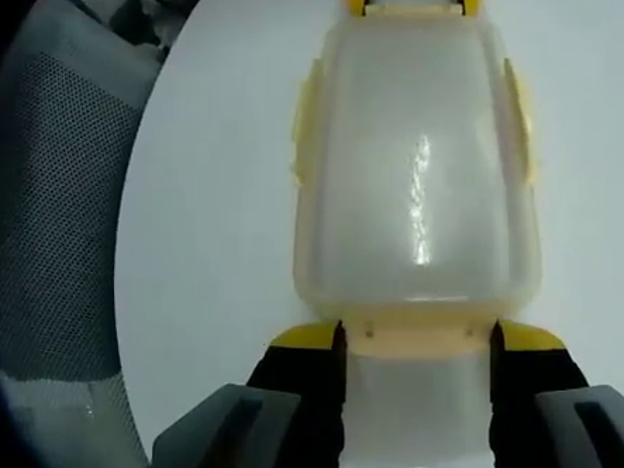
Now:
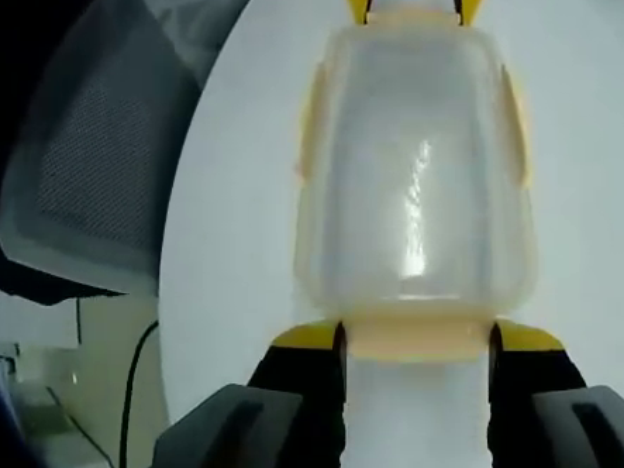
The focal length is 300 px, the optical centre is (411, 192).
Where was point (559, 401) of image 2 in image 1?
on the gripper
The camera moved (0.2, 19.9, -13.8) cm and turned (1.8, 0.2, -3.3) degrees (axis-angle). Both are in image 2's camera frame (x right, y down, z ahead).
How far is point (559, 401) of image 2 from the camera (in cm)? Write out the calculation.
In image 1: it moves with the camera, so can't triangulate
Depth by eye ~ 5.3 cm
